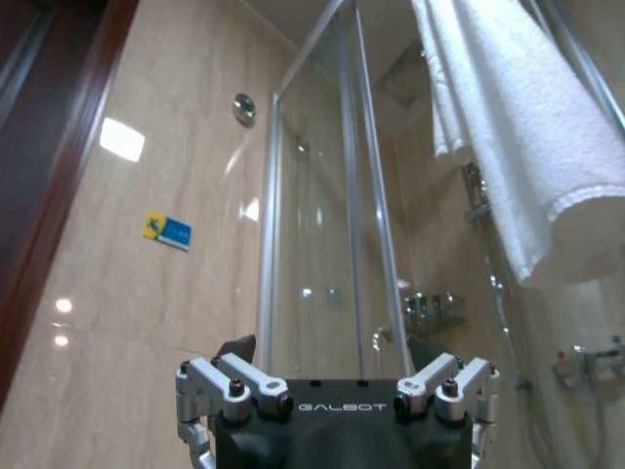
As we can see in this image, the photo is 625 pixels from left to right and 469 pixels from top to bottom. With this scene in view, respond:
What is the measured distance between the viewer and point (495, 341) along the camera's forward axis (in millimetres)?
1197

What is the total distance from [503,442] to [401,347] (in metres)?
0.786

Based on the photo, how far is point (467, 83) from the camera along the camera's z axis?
0.621 metres

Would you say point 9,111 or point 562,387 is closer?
point 9,111

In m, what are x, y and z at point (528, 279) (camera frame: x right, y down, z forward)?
(0.329, 0.046, 0.491)

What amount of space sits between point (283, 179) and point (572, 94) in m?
0.856

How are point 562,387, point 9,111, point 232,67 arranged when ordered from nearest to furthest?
1. point 9,111
2. point 562,387
3. point 232,67

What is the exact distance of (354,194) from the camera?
0.760 meters

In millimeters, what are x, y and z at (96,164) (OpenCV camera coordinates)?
(-563, -145, 805)

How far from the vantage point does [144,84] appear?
96.4cm

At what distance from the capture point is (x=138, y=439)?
26.42 inches

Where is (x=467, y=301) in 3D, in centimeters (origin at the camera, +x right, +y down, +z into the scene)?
(62.8, 19.0, 132.2)

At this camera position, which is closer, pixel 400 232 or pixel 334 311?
pixel 334 311

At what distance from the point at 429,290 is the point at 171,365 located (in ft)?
3.724

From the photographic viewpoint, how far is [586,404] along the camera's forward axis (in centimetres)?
94.4

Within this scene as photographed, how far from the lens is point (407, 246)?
5.329 feet

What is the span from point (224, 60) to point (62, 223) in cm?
73.7

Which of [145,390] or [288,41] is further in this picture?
[288,41]

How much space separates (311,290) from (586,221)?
59.8cm

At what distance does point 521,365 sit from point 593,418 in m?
0.210

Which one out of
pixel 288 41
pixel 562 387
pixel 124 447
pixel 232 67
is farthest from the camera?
pixel 288 41

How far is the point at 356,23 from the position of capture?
1000mm

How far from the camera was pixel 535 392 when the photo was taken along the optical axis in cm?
105.4
